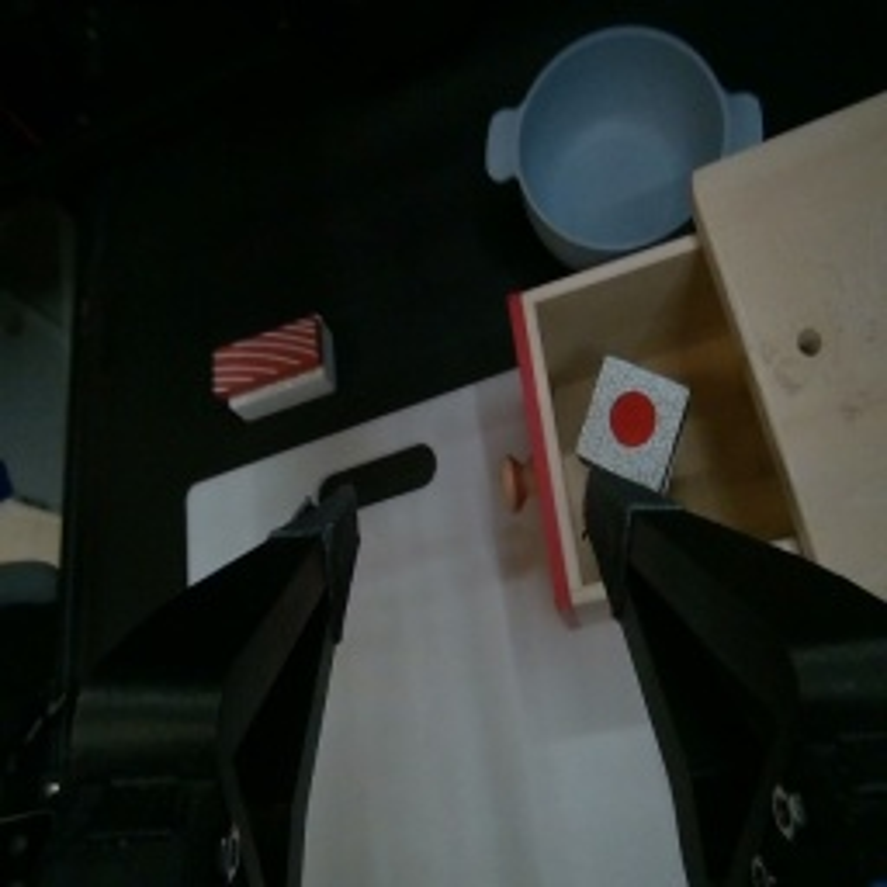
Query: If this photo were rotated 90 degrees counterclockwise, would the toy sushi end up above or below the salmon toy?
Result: Above.
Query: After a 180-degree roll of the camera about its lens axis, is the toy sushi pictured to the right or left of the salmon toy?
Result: Left.
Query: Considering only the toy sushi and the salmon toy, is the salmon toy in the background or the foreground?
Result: The background.
